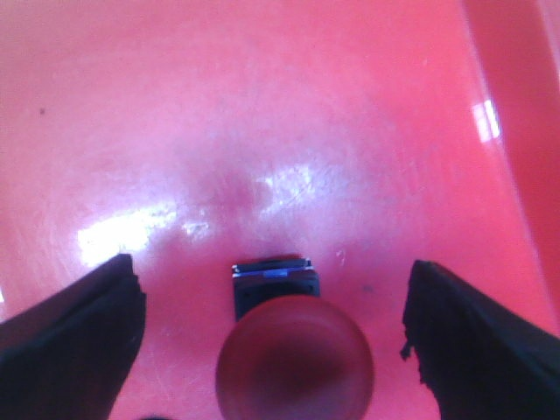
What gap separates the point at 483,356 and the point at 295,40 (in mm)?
138

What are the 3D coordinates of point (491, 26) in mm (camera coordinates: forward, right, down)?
(171, 83, -65)

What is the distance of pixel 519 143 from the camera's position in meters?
0.17

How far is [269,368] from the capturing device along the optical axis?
0.325 feet

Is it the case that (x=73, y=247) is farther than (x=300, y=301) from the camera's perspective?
Yes

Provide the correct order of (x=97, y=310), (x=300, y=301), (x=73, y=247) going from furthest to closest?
(x=73, y=247), (x=300, y=301), (x=97, y=310)

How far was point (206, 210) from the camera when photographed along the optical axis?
171mm

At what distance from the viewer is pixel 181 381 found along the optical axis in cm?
16.8

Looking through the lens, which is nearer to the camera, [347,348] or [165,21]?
[347,348]

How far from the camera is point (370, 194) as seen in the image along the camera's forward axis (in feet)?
0.58

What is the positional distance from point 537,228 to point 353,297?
0.266 ft

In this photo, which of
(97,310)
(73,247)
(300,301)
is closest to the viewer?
(97,310)

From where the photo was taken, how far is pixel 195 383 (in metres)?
0.17

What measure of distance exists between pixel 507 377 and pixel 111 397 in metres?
0.08

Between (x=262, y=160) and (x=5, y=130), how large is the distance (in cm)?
9.8

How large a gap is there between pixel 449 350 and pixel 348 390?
0.083 feet

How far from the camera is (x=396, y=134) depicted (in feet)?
0.59

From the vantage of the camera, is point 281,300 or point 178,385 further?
point 178,385

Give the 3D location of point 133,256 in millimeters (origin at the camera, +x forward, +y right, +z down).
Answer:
(167, -57, 26)

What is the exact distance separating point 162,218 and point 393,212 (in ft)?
0.31

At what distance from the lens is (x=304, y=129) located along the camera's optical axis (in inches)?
6.93

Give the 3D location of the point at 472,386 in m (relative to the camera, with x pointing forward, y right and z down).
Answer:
(0.083, 0.037, 0.038)

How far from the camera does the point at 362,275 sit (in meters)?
0.17
